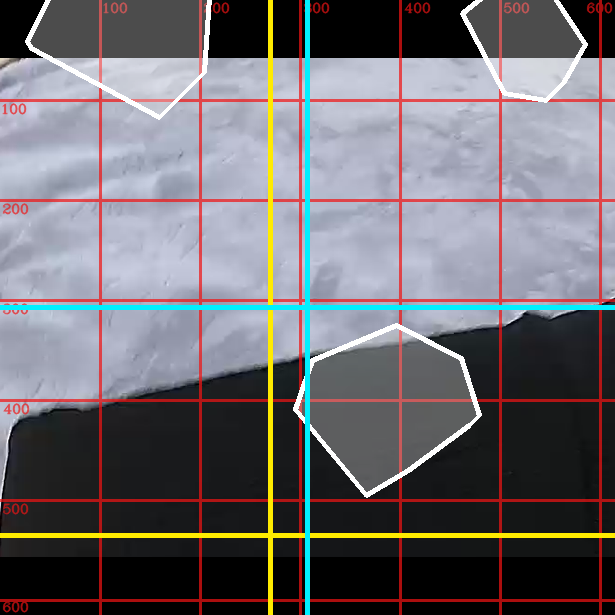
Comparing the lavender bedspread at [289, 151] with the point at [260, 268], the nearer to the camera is the point at [260, 268].
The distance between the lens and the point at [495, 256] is 30.5 centimeters.
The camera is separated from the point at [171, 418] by 19.6 centimeters.
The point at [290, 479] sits 17.6 centimeters from the camera.
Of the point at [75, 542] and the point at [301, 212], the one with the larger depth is the point at [301, 212].
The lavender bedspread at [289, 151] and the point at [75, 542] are 29.8 centimeters apart.
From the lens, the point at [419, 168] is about 37.1 centimeters away.
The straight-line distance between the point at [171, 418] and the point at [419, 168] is 25.3 centimeters.
